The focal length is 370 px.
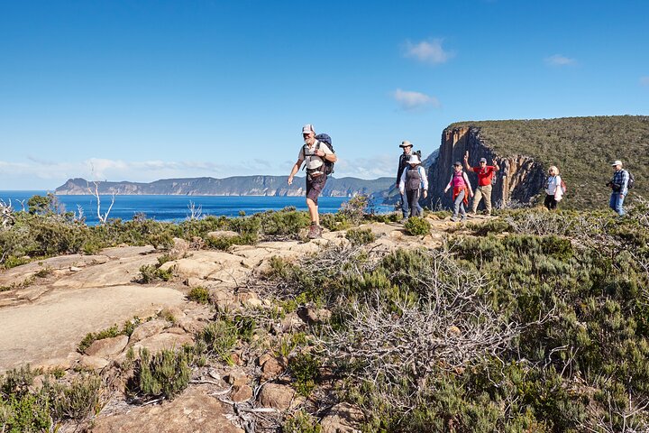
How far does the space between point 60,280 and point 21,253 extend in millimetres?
3177

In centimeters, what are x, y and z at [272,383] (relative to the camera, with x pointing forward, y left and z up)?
(353, 49, -159)

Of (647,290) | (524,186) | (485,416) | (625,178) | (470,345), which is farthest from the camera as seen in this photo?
(524,186)

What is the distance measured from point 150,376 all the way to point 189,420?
0.58 m

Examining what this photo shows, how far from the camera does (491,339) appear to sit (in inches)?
136

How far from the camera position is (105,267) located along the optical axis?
22.7 ft

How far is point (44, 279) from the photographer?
6555 millimetres

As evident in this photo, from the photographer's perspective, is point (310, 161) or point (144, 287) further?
point (310, 161)

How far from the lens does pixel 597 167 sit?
4350 cm

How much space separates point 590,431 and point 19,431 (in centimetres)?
422

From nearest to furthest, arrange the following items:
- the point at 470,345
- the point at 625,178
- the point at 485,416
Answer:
1. the point at 485,416
2. the point at 470,345
3. the point at 625,178

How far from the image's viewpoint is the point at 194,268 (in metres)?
6.42

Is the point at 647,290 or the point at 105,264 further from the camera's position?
the point at 105,264

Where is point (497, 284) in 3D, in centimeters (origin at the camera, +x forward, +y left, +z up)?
(466, -217, -86)

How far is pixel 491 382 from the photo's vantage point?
321cm

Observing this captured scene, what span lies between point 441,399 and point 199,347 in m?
2.44

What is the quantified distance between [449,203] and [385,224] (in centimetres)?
6806

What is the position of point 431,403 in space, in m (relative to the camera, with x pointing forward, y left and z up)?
(3.05, -0.88, -1.54)

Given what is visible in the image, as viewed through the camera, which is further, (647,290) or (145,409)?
(647,290)

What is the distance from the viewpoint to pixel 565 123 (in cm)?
6500

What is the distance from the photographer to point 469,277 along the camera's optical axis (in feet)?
14.9

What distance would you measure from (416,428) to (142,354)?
2.59 m

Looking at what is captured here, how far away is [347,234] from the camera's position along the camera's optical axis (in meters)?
7.55
